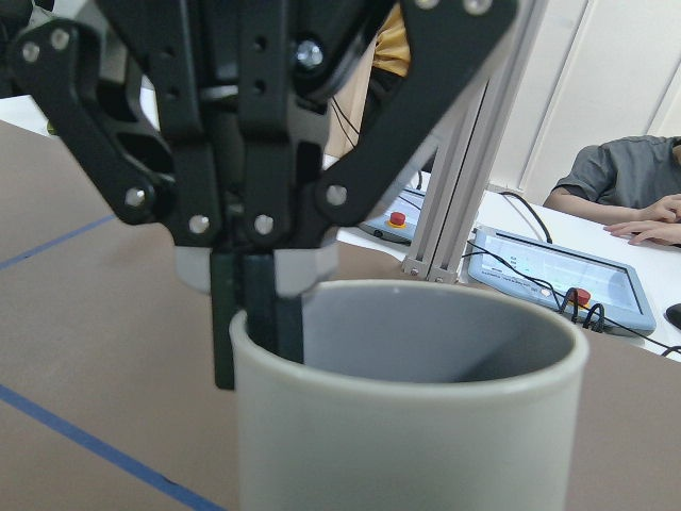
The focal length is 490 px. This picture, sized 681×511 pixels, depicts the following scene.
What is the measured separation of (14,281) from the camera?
0.496 metres

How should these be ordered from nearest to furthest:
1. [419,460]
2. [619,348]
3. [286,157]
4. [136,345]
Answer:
[419,460]
[286,157]
[136,345]
[619,348]

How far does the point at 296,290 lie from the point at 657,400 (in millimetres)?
521

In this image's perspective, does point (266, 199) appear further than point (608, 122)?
No

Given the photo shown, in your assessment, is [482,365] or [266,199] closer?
[266,199]

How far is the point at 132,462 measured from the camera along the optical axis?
34.8 centimetres

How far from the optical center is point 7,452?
338 mm

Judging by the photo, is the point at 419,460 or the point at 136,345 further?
the point at 136,345

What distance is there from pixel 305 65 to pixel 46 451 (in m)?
0.354

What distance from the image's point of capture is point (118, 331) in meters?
0.460

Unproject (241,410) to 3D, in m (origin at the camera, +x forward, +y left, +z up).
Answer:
(0.120, 0.025, -0.038)

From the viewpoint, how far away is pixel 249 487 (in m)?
0.121

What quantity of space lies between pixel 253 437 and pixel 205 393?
0.322m

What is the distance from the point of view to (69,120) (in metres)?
0.131

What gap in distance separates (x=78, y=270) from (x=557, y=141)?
226.3 centimetres

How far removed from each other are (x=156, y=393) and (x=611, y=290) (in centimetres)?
76.6

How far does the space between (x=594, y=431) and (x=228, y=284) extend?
0.439 meters

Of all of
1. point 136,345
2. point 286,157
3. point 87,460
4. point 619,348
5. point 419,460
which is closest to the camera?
point 419,460

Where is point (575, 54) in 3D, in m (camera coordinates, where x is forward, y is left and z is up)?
(2.120, -1.007, 0.859)

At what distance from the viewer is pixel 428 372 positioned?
16.2cm

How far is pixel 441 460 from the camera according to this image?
0.095 meters

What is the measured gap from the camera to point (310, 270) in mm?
126

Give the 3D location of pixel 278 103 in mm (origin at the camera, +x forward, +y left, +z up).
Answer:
(113, 15, 34)
